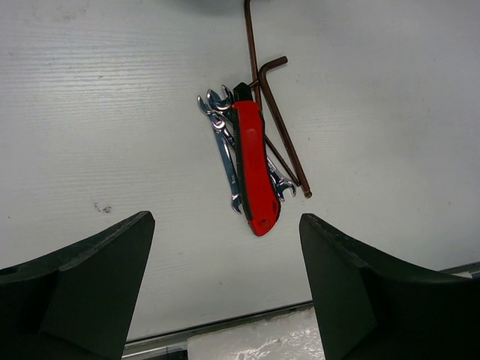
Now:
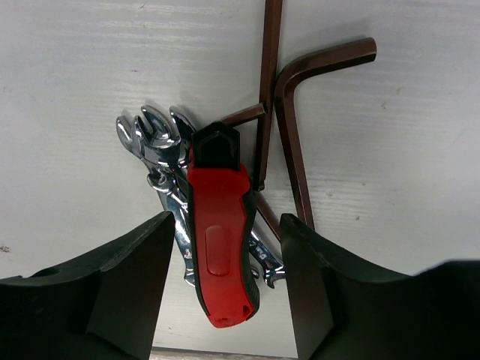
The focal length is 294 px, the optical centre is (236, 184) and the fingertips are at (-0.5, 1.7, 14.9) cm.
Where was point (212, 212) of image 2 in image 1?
[248, 121]
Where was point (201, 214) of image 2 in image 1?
[243, 122]
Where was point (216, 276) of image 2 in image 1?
[254, 168]
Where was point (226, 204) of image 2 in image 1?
[253, 115]
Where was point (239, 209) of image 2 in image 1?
[259, 118]
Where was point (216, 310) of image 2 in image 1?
[257, 212]
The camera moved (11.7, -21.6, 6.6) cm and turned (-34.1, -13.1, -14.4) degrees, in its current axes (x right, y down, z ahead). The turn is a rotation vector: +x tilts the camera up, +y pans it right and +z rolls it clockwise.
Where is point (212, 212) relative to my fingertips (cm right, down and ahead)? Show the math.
Match in image 1: (248, 121)
Lens distortion: small
Corrected for the turn = (248, 121) rotated by (34.1, 13.1, 14.4) degrees = (392, -113)
Disparity in y = -113 - 212 = -325 px
Pixels from centre = -113 - 184 = -297 px
Depth = (focal length * move down - pixels from centre * move ahead) / disparity = (294 * (-21.6) - (-297) * 6.6) / (-325) = (-6350.4 - (-1960.2)) / (-325) = -4390.2 / (-325) = 13.5 cm
Right of the camera = (x - centre x) * depth / focal length = (212 - 236) * 13.5 / 294 = -1.1 cm
Down from the camera = (y - centre y) * depth / focal length = (212 - 184) * 13.5 / 294 = 1.3 cm
Offset = (right, down, depth) - fingertips = (-1.1, 1.3, 13.5) - (-0.5, 1.7, 14.9) = (-0.6, -0.4, -1.4) cm
Would the fingertips close on that exact spot? maybe
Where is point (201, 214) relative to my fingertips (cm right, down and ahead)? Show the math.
Match in image 1: (243, 122)
Lens distortion: small
Corrected for the turn = (243, 122) rotated by (34.1, 13.1, 14.4) degrees = (383, -112)
Disparity in y = -112 - 214 = -326 px
Pixels from centre = -112 - 184 = -296 px
Depth = (focal length * move down - pixels from centre * move ahead) / disparity = (294 * (-21.6) - (-296) * 6.6) / (-326) = (-6350.4 - (-1953.6)) / (-326) = -4396.8 / (-326) = 13.5 cm
Right of the camera = (x - centre x) * depth / focal length = (201 - 236) * 13.5 / 294 = -1.6 cm
Down from the camera = (y - centre y) * depth / focal length = (214 - 184) * 13.5 / 294 = 1.4 cm
Offset = (right, down, depth) - fingertips = (-1.6, 1.4, 13.5) - (-0.5, 1.7, 14.9) = (-1.1, -0.3, -1.4) cm
Would the fingertips close on that exact spot? maybe
